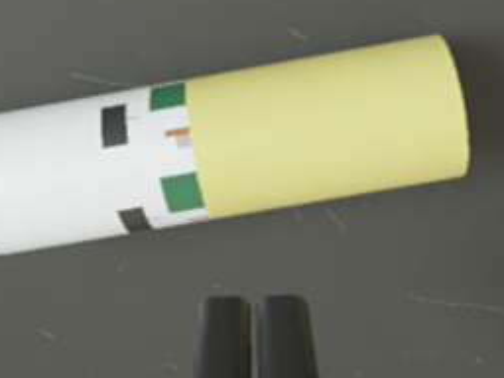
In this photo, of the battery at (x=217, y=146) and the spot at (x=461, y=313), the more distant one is the spot at (x=461, y=313).
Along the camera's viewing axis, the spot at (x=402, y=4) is 127 millimetres out.
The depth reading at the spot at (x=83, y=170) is 117 millimetres.
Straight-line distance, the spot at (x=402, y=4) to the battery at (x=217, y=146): 37 millimetres.
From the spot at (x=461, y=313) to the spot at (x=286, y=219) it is 39 millimetres.
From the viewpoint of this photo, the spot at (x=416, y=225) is 147 millimetres away.
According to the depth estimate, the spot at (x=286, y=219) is 146 millimetres from the camera.
